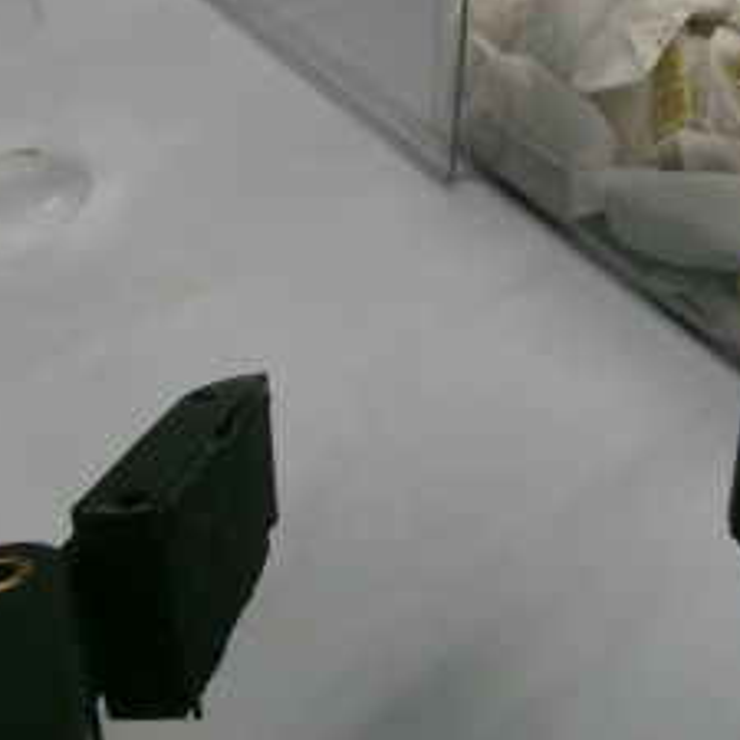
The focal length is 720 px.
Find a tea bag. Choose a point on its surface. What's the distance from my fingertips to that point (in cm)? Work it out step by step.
Where the fingertips would meet: pixel (495, 429), depth ≈ 11.4 cm
Tea bag: pixel (682, 222), depth ≈ 17.8 cm
Forward = object depth - fingertip depth = 17.8 - 11.4 = 6.4 cm
Right of the fingertips ≈ 5.2 cm
Down from the fingertips ≈ -4.7 cm
Total distance = sqrt(forward^2 + right^2 + down^2) = sqrt(6.4^2 + 5.2^2 + (-4.7)^2) = 9.5 cm
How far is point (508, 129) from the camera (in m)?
0.212
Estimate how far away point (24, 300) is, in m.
0.192
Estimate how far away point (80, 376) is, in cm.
17.8
